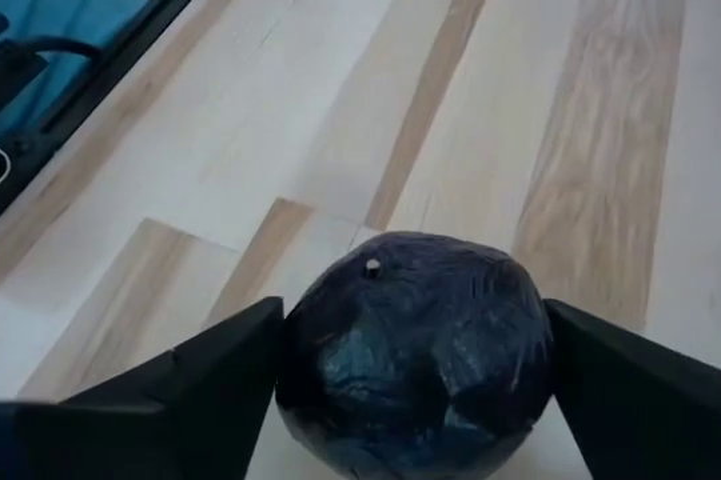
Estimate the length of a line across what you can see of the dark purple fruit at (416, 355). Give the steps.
Real size ≈ 5.8 cm
Edge pixels: (282, 352), (556, 360)
Size in pixels = √((556 - 282)² + (360 - 352)²) = 274 px
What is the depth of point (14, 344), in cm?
14.6
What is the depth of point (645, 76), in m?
0.187
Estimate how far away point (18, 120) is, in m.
0.170
